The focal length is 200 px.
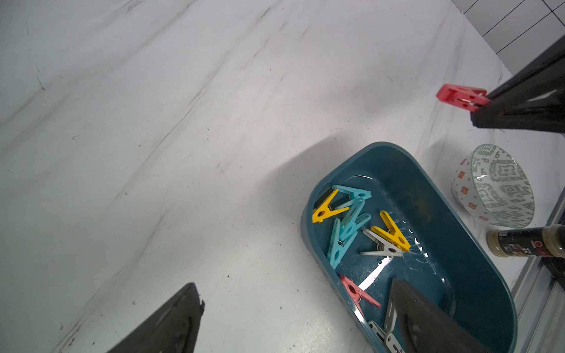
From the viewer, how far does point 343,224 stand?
0.245 metres

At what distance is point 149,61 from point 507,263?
593 millimetres

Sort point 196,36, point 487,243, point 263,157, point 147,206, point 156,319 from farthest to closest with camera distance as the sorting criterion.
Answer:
point 487,243, point 196,36, point 263,157, point 147,206, point 156,319

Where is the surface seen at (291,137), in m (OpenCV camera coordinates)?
(0.005, -0.050, 0.274)

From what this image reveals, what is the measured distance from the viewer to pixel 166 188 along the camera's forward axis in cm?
21.3

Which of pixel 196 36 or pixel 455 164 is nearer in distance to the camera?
pixel 196 36

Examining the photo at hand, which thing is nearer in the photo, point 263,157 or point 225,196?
point 225,196

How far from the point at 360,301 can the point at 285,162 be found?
0.182 meters

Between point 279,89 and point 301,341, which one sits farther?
point 279,89

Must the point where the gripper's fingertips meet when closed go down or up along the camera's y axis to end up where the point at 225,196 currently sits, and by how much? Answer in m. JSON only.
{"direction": "up", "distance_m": 0.028}

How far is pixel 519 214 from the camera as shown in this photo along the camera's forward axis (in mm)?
296

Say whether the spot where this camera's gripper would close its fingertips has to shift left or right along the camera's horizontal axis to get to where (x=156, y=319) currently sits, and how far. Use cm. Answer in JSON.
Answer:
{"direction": "left", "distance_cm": 5.0}

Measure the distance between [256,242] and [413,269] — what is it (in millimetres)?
213

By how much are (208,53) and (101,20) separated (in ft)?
0.417

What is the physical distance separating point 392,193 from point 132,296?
0.317 meters

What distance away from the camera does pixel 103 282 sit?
0.177 metres

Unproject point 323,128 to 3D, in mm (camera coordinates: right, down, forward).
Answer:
(53, -66, 293)

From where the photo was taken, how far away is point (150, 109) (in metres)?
0.231

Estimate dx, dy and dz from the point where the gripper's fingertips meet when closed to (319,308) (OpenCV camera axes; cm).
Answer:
(3.5, 8.9, 12.7)

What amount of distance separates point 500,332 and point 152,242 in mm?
370

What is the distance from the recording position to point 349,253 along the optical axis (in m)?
0.247

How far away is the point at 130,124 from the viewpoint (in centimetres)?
22.0

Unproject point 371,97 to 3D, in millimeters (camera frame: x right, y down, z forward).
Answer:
(142, -126, 337)

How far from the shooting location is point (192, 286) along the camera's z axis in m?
0.095

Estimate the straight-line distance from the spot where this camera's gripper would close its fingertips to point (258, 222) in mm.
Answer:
139

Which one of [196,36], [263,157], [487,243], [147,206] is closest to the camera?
[147,206]

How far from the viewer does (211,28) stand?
287 mm
